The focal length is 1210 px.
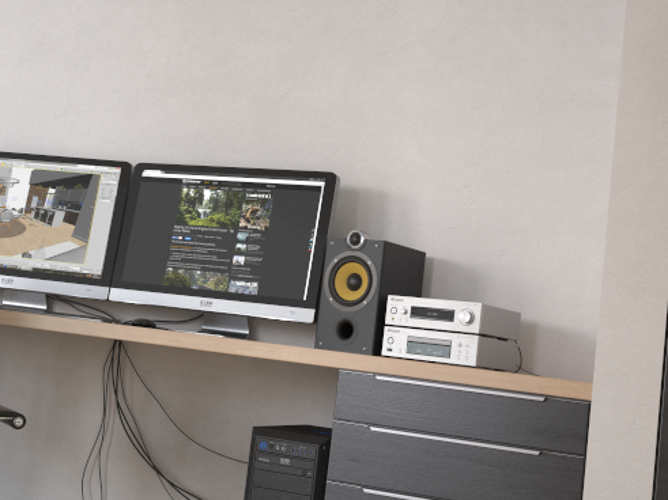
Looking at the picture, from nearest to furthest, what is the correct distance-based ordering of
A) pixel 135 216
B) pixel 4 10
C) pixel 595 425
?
1. pixel 595 425
2. pixel 135 216
3. pixel 4 10

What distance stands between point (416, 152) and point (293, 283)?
0.56m

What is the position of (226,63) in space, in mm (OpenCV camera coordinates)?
(-355, -619, 3956)

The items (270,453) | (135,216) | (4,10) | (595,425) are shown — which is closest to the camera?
(595,425)

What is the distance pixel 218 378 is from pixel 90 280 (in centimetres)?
52

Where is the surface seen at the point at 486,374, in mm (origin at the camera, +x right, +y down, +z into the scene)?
(367, 301, 2986)

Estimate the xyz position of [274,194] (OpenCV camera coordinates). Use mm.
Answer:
(-184, -169, 3689)

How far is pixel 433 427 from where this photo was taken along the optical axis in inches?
118

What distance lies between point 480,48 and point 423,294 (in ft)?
2.53

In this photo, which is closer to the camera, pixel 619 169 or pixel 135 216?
pixel 619 169

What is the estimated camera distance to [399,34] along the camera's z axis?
149 inches

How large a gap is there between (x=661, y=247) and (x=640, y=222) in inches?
3.1

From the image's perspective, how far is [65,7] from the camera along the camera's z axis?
417 centimetres

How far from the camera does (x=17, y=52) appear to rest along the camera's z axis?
4204 millimetres

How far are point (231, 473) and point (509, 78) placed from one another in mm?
1485

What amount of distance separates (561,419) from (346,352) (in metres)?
0.55

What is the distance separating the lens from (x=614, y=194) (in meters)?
2.94

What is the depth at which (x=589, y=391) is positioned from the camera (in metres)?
2.91

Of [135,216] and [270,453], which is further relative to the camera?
[135,216]

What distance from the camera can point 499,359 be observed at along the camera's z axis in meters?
3.35

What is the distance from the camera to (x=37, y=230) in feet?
12.9

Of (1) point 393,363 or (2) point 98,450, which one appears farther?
(2) point 98,450

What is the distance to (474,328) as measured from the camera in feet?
10.6
